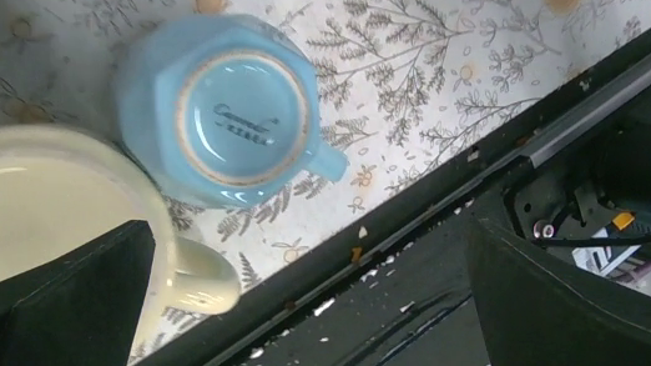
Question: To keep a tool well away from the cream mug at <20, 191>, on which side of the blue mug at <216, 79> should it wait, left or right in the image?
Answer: Right.

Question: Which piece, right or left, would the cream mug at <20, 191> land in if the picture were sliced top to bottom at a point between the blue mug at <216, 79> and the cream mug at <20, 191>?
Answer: Left.

